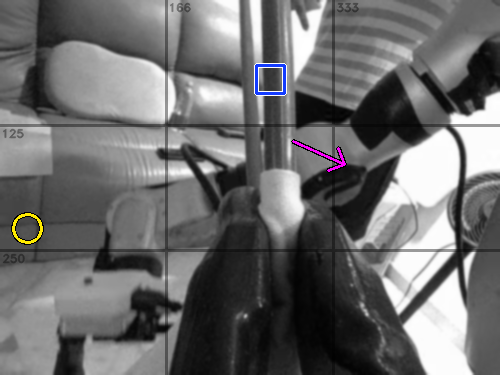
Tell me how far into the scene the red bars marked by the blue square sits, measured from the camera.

Depth: 3.3 inches.

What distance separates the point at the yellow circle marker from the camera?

Roughly 35.0 inches.

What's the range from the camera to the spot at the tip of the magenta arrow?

Around 10.7 inches.

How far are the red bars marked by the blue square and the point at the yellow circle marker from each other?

approx 40.8 inches

